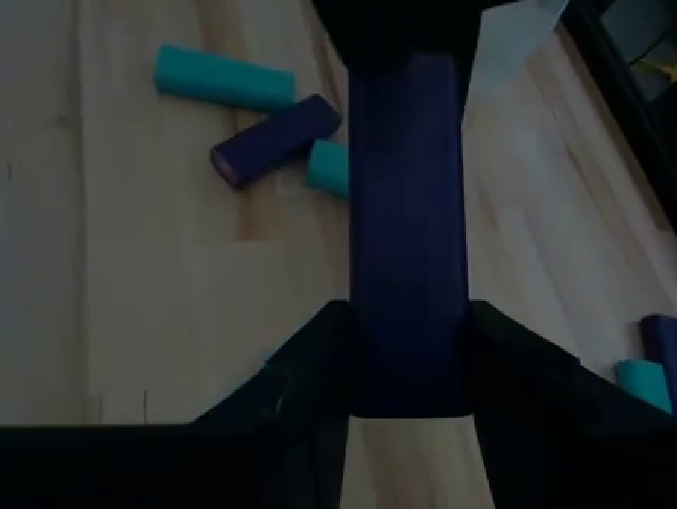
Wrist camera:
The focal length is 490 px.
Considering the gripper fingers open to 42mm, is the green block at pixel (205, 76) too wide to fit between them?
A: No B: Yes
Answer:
A
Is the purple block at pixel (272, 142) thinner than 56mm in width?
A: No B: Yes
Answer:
B
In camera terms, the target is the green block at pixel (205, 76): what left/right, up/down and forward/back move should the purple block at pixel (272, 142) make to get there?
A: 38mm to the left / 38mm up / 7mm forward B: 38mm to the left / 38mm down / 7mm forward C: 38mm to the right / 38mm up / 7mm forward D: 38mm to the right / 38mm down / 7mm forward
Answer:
A
